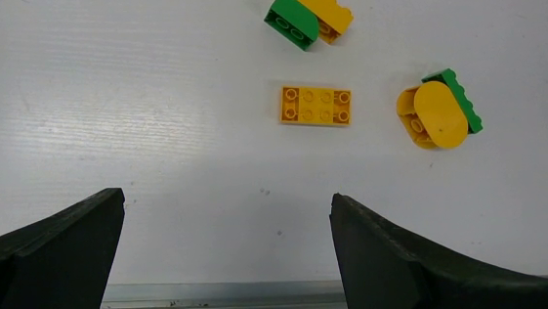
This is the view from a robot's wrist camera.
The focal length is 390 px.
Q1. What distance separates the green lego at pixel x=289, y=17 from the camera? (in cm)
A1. 31.9 cm.

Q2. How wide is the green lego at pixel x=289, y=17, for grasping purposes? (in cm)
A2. 4.6 cm.

